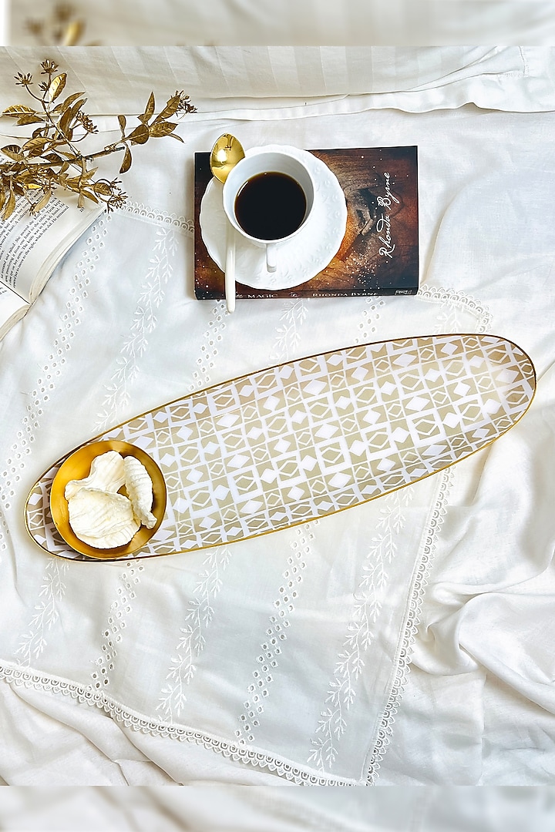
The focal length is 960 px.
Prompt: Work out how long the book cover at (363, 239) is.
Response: 19.5 cm

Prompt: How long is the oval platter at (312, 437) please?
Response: 43.9 cm

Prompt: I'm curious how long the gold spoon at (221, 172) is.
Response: 14.8 cm

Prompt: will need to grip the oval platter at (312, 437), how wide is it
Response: 13.0 cm

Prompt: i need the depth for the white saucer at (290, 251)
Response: 78.7 cm

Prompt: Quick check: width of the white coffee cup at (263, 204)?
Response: 7.3 cm

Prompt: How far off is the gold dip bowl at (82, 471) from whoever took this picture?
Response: 80.2 cm

